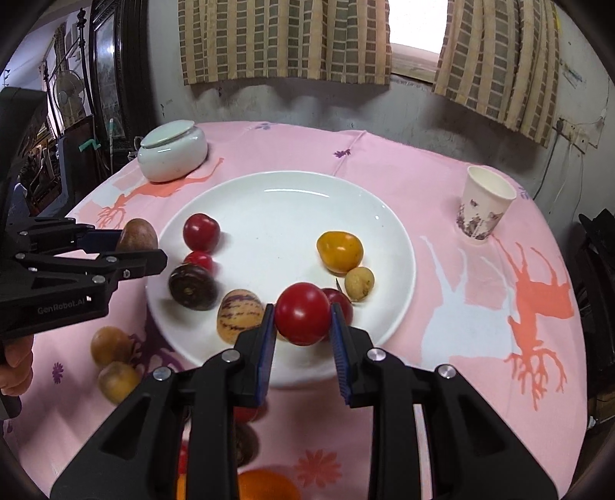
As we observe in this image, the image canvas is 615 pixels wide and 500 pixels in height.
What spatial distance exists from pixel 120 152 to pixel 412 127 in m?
1.617

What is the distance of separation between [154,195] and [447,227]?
44.4 cm

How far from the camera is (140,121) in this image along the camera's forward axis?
0.972m

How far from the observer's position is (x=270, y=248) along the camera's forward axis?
0.246m

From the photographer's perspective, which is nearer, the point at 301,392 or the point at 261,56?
the point at 301,392

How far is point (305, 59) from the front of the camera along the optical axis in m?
0.567

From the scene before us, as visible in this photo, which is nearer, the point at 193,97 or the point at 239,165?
the point at 239,165

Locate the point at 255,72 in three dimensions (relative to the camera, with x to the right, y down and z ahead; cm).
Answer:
(-20.4, -73.8, 75.9)

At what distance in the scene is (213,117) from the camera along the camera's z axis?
3.302ft

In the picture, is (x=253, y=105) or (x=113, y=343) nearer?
(x=113, y=343)

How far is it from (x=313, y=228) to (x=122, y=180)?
0.420 metres

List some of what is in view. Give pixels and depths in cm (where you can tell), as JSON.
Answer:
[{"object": "orange", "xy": [265, 485]}, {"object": "red tomato", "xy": [303, 312], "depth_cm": 10.2}]

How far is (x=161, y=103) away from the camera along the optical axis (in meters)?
1.028

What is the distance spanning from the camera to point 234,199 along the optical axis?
11.25 inches

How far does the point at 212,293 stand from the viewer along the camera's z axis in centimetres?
18.2

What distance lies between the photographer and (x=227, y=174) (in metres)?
0.345

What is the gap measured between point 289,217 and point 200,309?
0.147 meters

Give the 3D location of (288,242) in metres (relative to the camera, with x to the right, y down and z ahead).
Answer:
(-0.018, -0.010, 0.251)
